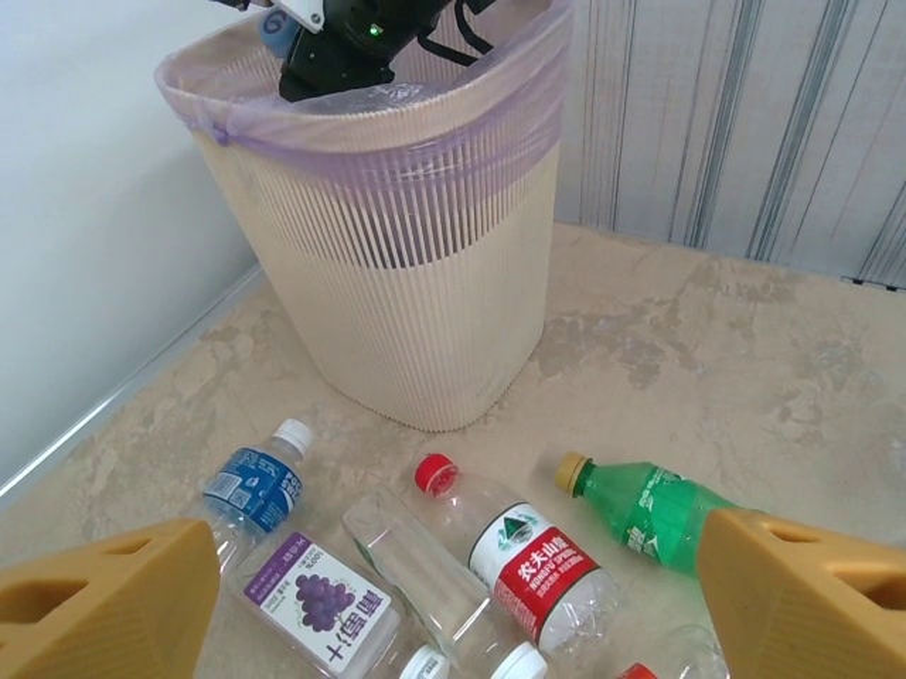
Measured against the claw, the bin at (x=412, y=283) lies left.
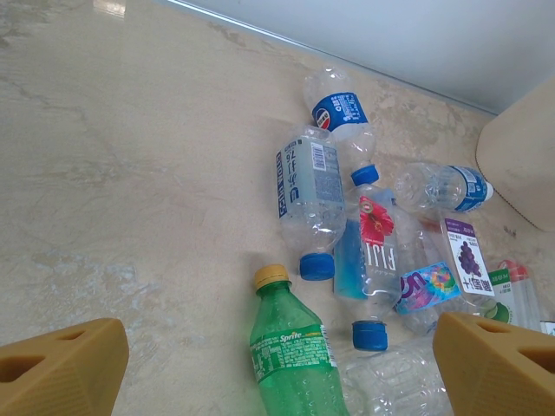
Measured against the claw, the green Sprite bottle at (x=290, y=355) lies right.
